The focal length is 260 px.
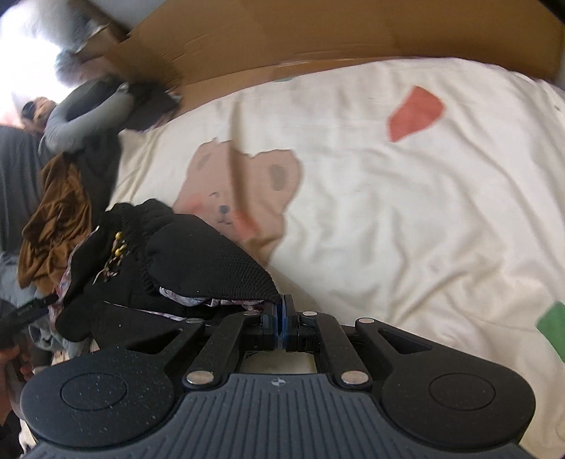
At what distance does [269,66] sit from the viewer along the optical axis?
1.317 feet

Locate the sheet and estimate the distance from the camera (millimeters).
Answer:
(423,211), 189 millimeters

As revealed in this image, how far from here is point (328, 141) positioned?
258 mm

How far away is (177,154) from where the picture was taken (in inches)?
15.66

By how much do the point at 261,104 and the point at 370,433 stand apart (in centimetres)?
37.7

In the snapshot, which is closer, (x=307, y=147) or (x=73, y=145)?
(x=307, y=147)

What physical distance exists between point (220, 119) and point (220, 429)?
400 mm

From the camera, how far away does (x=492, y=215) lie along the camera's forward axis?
0.506ft

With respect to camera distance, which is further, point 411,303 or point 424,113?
point 424,113

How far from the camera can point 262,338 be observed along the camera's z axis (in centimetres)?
9.3

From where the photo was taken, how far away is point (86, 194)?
463 mm

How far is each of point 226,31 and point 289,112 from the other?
0.781ft

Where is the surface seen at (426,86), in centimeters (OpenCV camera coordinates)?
(15.9, -16.5, 21.6)

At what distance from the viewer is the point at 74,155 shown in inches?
17.87

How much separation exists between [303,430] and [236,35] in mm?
508

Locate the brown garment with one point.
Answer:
(53, 226)

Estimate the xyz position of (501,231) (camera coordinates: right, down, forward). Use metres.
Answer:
(0.169, -0.005, 0.147)

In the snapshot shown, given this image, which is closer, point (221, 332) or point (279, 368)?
point (221, 332)

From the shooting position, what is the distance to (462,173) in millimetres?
177
